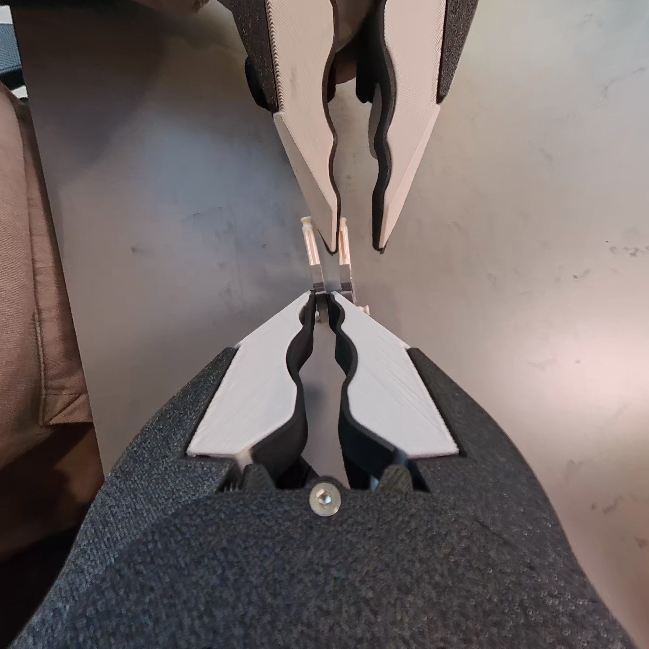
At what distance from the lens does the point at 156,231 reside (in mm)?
186

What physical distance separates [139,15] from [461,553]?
0.385 metres

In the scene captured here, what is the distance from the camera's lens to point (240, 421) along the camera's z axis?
0.071 m

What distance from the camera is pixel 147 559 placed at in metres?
0.044

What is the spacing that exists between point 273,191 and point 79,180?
0.462 ft

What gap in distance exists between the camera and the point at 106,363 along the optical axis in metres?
0.169

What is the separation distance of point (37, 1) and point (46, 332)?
0.289 m

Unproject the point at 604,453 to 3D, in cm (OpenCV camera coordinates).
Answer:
(15.7, 7.2, 15.2)

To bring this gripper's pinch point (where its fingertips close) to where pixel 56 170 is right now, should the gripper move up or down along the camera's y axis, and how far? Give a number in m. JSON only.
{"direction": "up", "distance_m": 0.097}

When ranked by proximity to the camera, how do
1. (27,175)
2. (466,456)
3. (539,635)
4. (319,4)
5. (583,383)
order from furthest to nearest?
(27,175) → (583,383) → (319,4) → (466,456) → (539,635)

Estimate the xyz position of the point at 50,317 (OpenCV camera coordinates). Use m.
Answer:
(-0.170, -0.004, 0.169)

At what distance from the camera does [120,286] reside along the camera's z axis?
179 millimetres

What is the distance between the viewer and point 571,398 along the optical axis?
0.159 metres

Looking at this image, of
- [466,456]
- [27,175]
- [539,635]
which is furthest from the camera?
[27,175]

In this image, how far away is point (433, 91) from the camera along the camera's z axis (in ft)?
0.375

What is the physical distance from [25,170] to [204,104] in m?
0.125

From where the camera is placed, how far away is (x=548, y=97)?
7.85 inches

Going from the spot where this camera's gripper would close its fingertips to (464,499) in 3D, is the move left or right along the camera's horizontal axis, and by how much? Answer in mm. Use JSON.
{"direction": "right", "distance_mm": 28}

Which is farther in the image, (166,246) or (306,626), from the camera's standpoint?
(166,246)

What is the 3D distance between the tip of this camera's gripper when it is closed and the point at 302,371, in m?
0.047

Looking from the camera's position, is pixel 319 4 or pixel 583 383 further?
pixel 583 383

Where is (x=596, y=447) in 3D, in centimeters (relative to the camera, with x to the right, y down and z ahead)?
(15.3, 6.9, 15.3)

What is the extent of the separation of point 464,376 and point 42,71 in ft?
1.270

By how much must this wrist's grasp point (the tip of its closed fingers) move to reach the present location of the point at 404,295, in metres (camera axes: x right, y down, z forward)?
(0.051, -0.004, 0.021)

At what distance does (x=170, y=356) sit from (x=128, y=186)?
0.422ft

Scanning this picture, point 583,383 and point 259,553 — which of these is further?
point 583,383

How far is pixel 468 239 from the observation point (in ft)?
0.590
